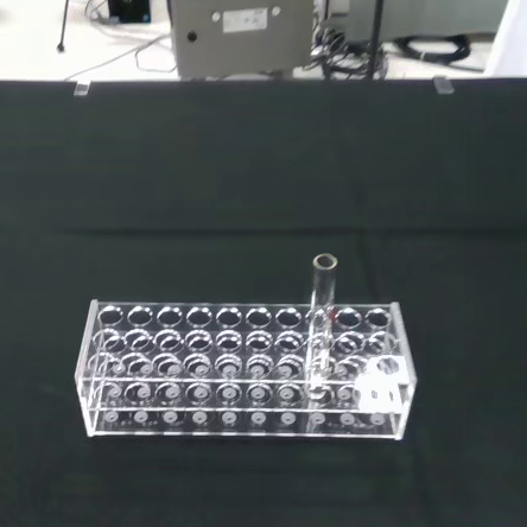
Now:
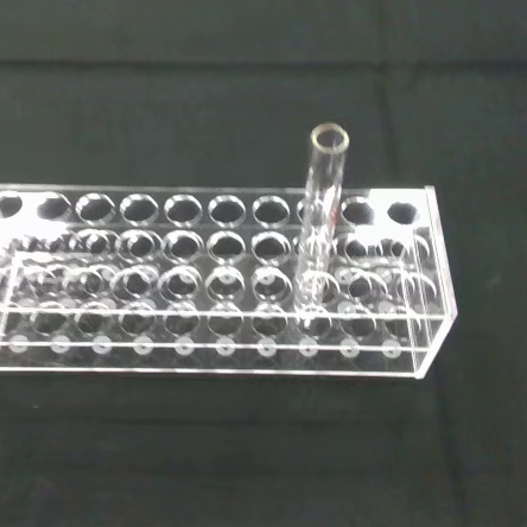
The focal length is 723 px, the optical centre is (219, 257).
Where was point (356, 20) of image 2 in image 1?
[342, 200]
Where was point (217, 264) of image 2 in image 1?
[252, 353]
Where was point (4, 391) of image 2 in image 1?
[100, 449]
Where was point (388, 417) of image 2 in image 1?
[377, 464]
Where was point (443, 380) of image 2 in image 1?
[415, 440]
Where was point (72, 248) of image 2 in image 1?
[154, 343]
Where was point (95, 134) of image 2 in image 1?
[157, 277]
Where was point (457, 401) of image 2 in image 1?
[425, 454]
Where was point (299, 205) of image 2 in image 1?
[307, 315]
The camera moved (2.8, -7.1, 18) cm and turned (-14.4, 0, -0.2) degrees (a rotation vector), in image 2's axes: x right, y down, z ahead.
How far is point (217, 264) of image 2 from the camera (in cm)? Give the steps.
Same point in image 1: (252, 353)
Lens distortion: small
Without the rotation = (252, 353) rotated by (14.4, 0, 0.2) degrees = (252, 170)
Shift in y = 170 - 264 = -94 px
Pixels from centre = 170 - 257 = -87 px
Depth = (focal length * move down - pixels from centre * move ahead) / shift = (723 * (-7.1) - (-87) * 18) / (-94) = (-5133.3 - (-1566)) / (-94) = -3567.3 / (-94) = 38.0 cm
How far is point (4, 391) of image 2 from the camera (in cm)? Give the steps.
Same point in image 1: (100, 449)
Lens distortion: small
Without the rotation = (100, 449) rotated by (14.4, 0, 0.2) degrees = (104, 263)
Shift in y = 263 - 391 = -128 px
Pixels from centre = 263 - 257 = 6 px
Depth = (focal length * move down - pixels from centre * move ahead) / shift = (723 * (-7.1) - 6 * 18) / (-128) = (-5133.3 - 108) / (-128) = -5241.3 / (-128) = 40.9 cm
